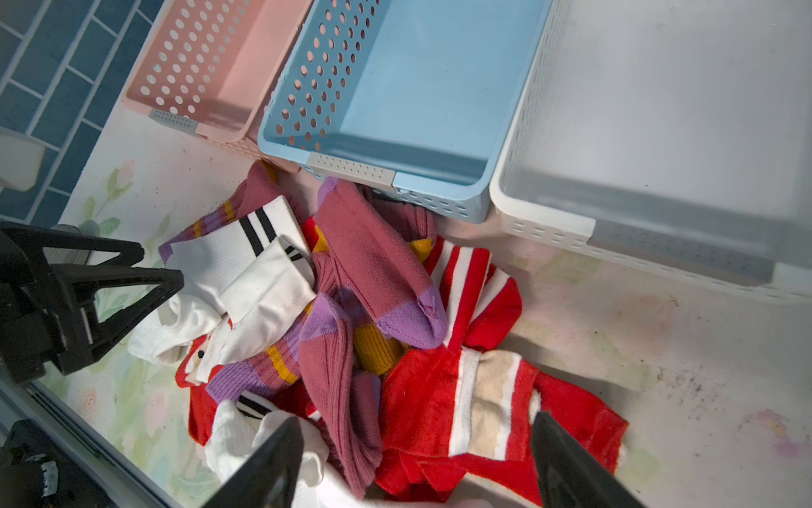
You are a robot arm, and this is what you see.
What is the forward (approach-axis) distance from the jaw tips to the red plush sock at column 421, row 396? The red plush sock at column 421, row 396: 0.097 m.
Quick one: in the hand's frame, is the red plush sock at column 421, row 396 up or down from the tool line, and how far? Move the gripper 0.103 m down.
